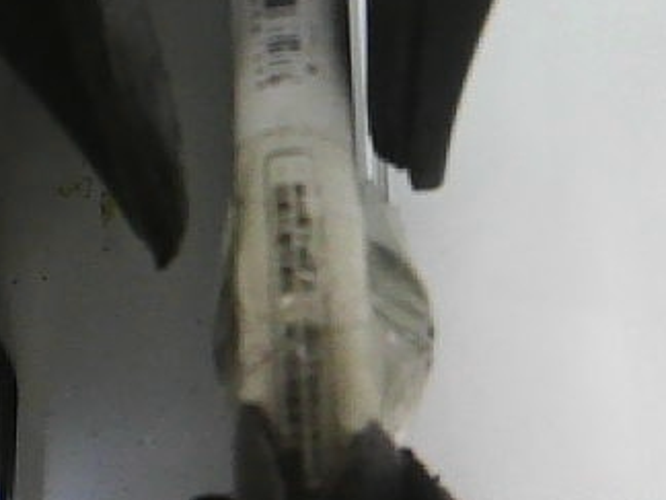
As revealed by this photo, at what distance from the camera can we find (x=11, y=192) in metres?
1.050

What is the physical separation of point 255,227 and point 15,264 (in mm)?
973

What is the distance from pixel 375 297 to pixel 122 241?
97.5 centimetres

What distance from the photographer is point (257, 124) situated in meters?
0.117

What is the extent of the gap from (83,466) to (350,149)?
940 mm

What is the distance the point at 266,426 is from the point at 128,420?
0.948 meters

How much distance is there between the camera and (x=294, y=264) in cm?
11.0

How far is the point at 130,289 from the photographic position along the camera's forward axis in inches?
41.54

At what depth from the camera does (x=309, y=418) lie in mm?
104

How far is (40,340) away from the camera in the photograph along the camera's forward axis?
1017 mm

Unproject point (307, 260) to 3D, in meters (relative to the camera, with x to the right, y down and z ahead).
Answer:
(-0.003, 0.001, 0.110)

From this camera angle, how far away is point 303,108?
11.6 centimetres

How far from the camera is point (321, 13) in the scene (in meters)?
0.122

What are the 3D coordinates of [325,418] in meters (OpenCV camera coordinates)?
(-0.001, 0.018, 0.105)

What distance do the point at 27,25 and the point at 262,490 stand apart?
53mm

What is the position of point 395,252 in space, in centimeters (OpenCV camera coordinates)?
(0.8, 0.0, 12.4)

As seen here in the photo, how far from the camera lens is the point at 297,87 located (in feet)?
0.385

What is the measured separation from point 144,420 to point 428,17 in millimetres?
956
